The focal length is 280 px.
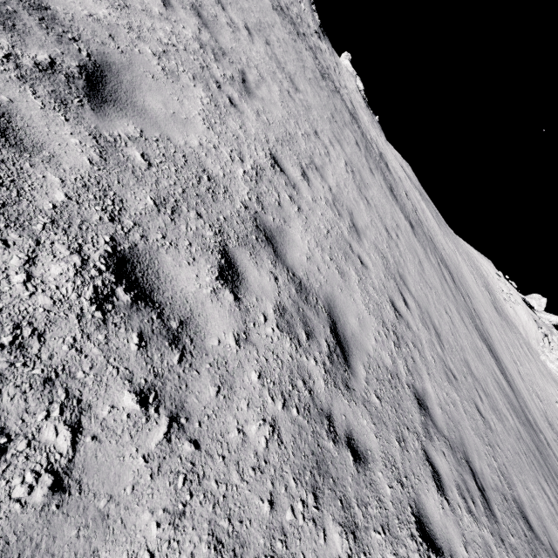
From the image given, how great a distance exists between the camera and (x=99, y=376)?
1.62 meters

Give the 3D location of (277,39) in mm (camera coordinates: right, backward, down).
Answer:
(-50, -10766, -9235)

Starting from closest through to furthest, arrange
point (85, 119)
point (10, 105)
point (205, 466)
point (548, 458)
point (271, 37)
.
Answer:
point (205, 466) → point (10, 105) → point (85, 119) → point (271, 37) → point (548, 458)

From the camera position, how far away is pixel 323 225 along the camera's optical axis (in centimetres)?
564

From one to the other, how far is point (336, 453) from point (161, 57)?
5700 millimetres

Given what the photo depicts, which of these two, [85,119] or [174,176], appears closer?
[85,119]

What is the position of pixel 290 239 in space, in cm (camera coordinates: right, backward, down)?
(18, -436, -62)

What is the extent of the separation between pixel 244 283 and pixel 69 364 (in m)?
1.73

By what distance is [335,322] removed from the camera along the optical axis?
4125 millimetres

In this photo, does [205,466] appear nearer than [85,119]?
Yes

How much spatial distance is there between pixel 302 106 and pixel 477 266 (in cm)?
4194

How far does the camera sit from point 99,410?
154 cm

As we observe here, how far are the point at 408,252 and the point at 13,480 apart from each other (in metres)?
11.4

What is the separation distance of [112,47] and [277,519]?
5.17m

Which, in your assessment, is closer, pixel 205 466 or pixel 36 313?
pixel 36 313

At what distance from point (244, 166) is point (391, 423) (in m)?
4.34

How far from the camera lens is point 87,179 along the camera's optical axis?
2.23 metres

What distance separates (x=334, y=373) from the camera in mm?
3416

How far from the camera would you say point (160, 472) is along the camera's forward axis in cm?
160

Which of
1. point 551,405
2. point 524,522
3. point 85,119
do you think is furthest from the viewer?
point 551,405

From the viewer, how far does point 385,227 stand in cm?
975

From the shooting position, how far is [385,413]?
151 inches

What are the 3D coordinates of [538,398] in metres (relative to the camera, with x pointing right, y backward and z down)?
(23.21, -24.97, 10.73)
